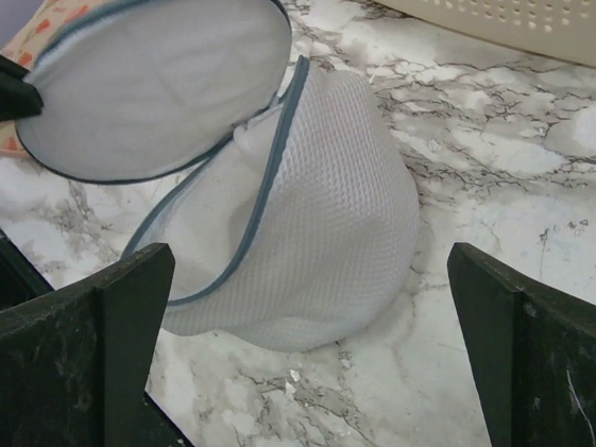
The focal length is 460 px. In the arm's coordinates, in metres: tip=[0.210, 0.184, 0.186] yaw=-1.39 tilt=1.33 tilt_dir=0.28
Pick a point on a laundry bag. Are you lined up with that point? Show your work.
Laundry bag: pixel (286, 223)
Where the gripper would land if it went straight down: (420, 329)
Error right in the picture ≈ -0.041 m
Error up in the picture ≈ 0.038 m
Picture right, in the arm's axes = (cos(yaw), sin(yaw)) = (cos(-1.39), sin(-1.39)) = (0.180, -0.984)
Picture up, in the arm's axes = (-sin(yaw), cos(yaw)) = (0.984, 0.180)
Move = error right × picture right + error up × picture up = -0.041 × (0.180, -0.984) + 0.038 × (0.984, 0.180) = (0.030, 0.047) m
Target = tip + move = (0.210, 0.184) + (0.030, 0.047) = (0.240, 0.231) m
Length of the move = √(0.030² + 0.047²) = 0.056 m
Lined up (within 0.02 m)? 0.056 ≥ 0.02, so no
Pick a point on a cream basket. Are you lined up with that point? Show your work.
Cream basket: pixel (592, 1)
Where the gripper would land if it went straight down: (420, 329)
Error right in the picture ≈ 0.129 m
Error up in the picture ≈ 0.158 m
Picture right, in the arm's axes = (cos(yaw), sin(yaw)) = (cos(-1.39), sin(-1.39)) = (0.180, -0.984)
Picture up, in the arm's axes = (-sin(yaw), cos(yaw)) = (0.984, 0.180)
Move = error right × picture right + error up × picture up = 0.129 × (0.180, -0.984) + 0.158 × (0.984, 0.180) = (0.179, -0.098) m
Target = tip + move = (0.210, 0.184) + (0.179, -0.098) = (0.389, 0.086) m
Length of the move = √(0.179² + (-0.098)²) = 0.204 m
Lined up (within 0.02 m)? 0.204 ≥ 0.02, so no
